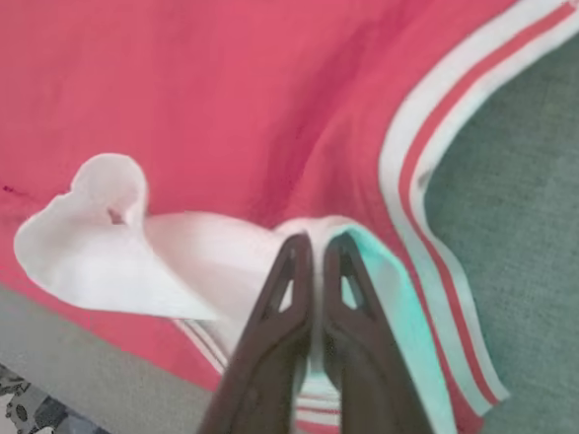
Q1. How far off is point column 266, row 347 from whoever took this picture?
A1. Maybe 7.5 cm.

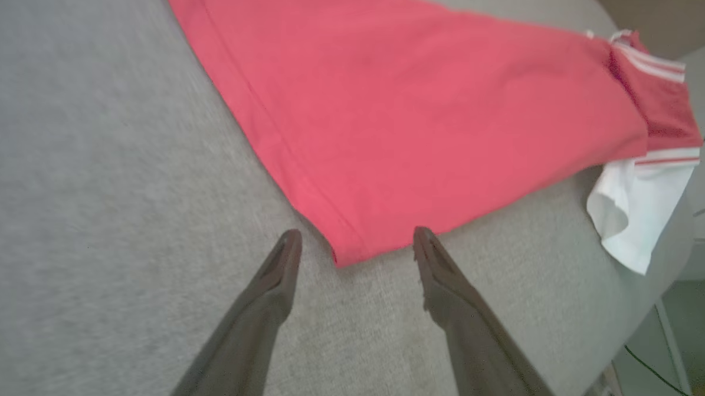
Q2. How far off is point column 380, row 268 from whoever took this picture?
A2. Maybe 15.9 cm.

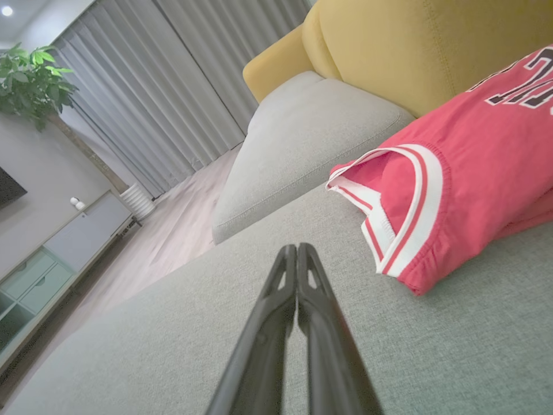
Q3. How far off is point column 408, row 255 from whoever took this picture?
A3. Maybe 18.1 cm.

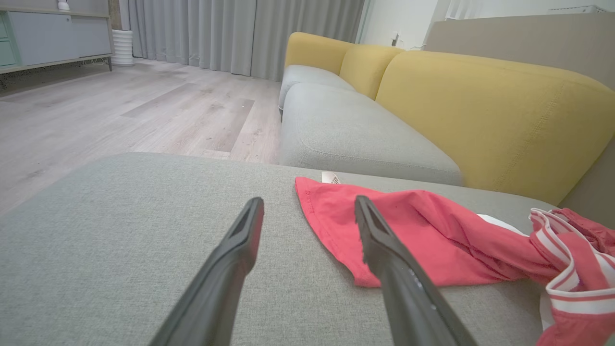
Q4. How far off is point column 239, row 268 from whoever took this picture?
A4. Maybe 7.5 cm.

